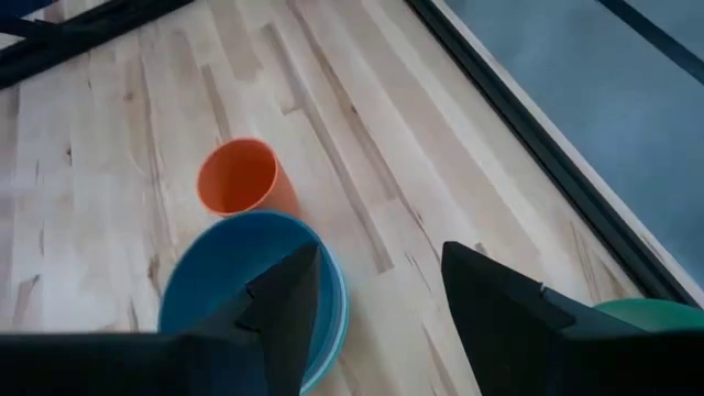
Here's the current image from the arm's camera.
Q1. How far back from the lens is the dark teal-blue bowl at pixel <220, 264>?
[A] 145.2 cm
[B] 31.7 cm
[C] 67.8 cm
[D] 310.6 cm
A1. [B] 31.7 cm

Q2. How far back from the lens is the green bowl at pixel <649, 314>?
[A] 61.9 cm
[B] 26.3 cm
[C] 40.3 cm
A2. [B] 26.3 cm

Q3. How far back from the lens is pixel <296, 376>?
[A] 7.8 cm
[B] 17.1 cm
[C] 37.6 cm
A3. [A] 7.8 cm

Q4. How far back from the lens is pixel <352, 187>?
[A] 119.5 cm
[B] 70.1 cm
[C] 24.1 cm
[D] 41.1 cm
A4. [D] 41.1 cm

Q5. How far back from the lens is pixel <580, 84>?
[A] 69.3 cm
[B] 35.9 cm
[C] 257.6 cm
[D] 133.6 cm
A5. [D] 133.6 cm

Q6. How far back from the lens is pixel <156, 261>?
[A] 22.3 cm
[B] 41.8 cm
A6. [B] 41.8 cm

